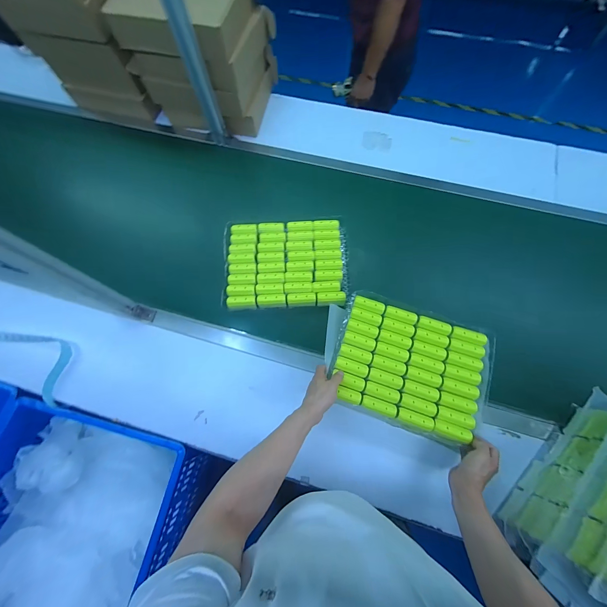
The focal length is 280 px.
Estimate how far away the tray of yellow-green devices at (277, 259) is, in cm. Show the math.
Edges: (225, 265), (345, 265)
Actual span ≈ 34.7 cm
Apparent span = 345 - 225 = 120 px
Distance = focal length · actual span / apparent span = 280 · 34.7 / 120 = 81.0 cm
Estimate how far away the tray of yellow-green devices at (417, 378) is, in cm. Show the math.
Edges: (325, 338), (487, 395)
Actual span ≈ 39.8 cm
Apparent span = √((487 - 325)² + (395 - 338)²) = 172 px
Distance = focal length · actual span / apparent span = 280 · 39.8 / 172 = 64.8 cm
